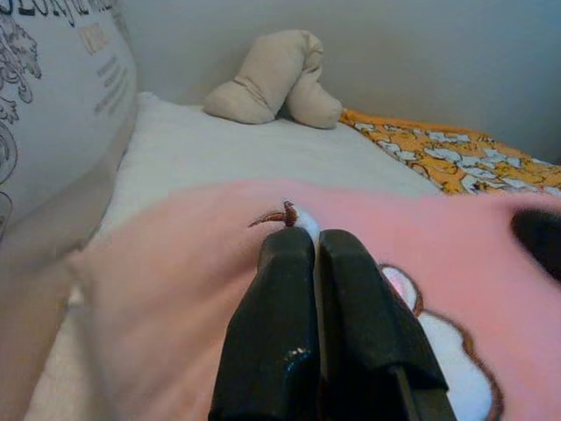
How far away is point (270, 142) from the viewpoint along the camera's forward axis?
3.306ft

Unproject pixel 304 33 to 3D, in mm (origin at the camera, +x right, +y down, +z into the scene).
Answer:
(68, -580, 1155)

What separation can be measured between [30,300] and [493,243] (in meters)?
0.329

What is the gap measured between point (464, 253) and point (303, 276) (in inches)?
4.23

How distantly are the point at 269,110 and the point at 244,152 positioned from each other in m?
0.337

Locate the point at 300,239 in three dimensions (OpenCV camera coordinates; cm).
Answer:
(0.4, 0.7, 9.1)

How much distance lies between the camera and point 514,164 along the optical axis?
126.2 centimetres

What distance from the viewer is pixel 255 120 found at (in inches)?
44.92

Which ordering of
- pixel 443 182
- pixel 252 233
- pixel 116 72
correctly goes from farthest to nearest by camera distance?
pixel 443 182 → pixel 116 72 → pixel 252 233

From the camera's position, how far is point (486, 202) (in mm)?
182

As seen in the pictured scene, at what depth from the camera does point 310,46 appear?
45.57 inches

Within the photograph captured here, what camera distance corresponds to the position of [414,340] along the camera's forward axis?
0.060m

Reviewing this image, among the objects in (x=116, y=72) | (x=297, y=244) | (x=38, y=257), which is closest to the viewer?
(x=297, y=244)

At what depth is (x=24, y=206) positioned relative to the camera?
294 mm

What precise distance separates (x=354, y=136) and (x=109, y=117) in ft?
2.806

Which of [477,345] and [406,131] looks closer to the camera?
[477,345]

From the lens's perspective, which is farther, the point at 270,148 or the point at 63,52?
the point at 270,148

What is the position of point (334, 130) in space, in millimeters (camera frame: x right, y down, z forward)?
(181, -291, 1273)

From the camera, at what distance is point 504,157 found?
1326 millimetres

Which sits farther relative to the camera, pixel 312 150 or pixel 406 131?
pixel 406 131

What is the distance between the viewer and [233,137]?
985 mm

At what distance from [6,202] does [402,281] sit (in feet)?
0.971

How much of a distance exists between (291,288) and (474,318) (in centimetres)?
7.8
